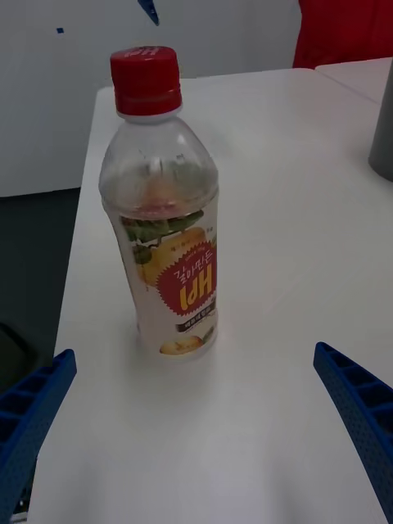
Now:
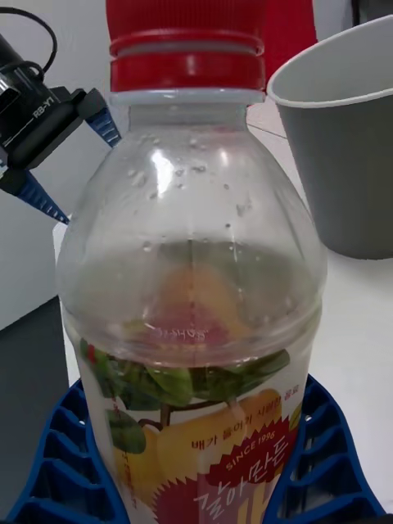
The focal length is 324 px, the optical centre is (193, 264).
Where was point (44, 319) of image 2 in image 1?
[34, 206]
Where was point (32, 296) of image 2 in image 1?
[32, 178]
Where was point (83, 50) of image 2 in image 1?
out of view
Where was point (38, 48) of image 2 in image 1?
out of view
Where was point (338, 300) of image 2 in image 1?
[376, 207]
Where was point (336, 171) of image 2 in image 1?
out of view
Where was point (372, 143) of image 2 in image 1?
out of view
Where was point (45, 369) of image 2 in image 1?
[17, 248]
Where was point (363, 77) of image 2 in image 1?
out of view
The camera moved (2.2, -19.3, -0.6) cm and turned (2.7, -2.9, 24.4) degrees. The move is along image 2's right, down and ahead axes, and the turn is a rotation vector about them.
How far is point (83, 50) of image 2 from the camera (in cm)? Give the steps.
Same point in image 1: out of view, so can't triangulate
Depth: about 119.7 cm
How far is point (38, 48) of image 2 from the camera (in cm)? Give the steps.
Same point in image 1: out of view, so can't triangulate
Depth: about 114.9 cm
